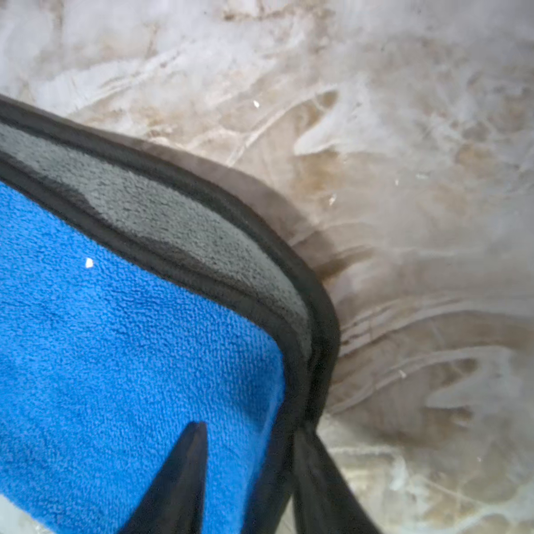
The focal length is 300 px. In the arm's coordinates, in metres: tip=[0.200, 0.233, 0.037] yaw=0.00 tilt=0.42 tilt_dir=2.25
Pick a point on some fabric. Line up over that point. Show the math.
Fabric: at (52, 364)
Spot straight below the gripper: (260, 412)
Gap right in the image ≈ -0.090 m
Gap up in the image ≈ 0.007 m
Image right, in the arm's axes = (cos(yaw), sin(yaw)) = (cos(0.00), sin(0.00)) = (1.000, 0.000)
Image up, in the arm's axes = (-sin(yaw), cos(yaw)) = (0.000, 1.000)
Move = gap right × image right + gap up × image up = -0.090 × (1.000, 0.000) + 0.007 × (0.000, 1.000) = (-0.090, 0.007) m
Goal = tip + move = (0.200, 0.233) + (-0.090, 0.007) = (0.110, 0.240) m
Length of the move = √((-0.090)² + 0.007²) = 0.090 m
Lined up already (within 0.02 m)? 0.090 ≥ 0.02, so no
